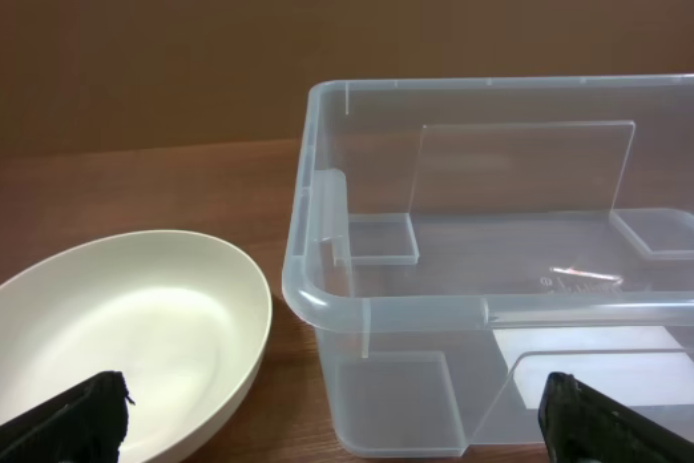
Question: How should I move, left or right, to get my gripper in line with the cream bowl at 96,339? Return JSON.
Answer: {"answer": "left"}

